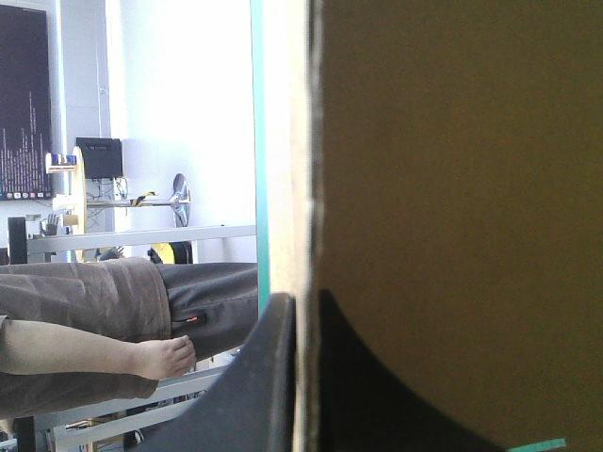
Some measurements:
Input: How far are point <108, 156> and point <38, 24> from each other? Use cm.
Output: Approximately 116.1 centimetres.
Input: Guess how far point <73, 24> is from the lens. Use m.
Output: Approximately 3.725 metres.
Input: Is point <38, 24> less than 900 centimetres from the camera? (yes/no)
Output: Yes.
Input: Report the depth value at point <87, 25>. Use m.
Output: Approximately 3.787 metres.
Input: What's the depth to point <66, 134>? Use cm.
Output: Approximately 356.7 centimetres.
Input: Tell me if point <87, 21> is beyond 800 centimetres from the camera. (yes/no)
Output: No.
